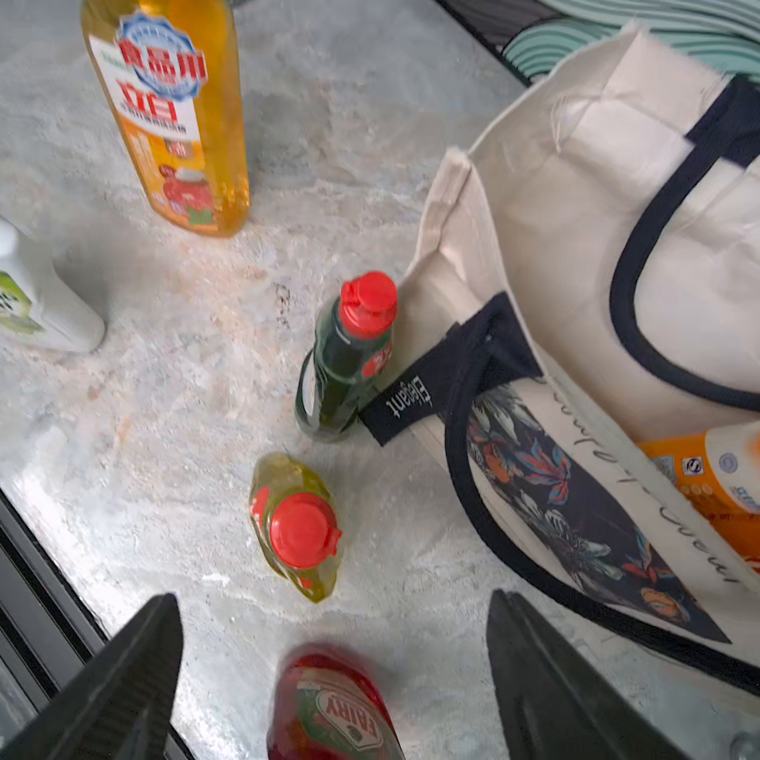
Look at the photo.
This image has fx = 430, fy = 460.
**How far to go forward till I'm level with the yellow bottle near [161, 45]?**
Around 9.7in.

**Estimate the vertical offset, in the gripper frame, from the end-effector axis to the yellow bottle near [161, 45].**
5.5in up.

**sideways move needed to align with the yellow bottle near [161, 45]?**
4.0in left.

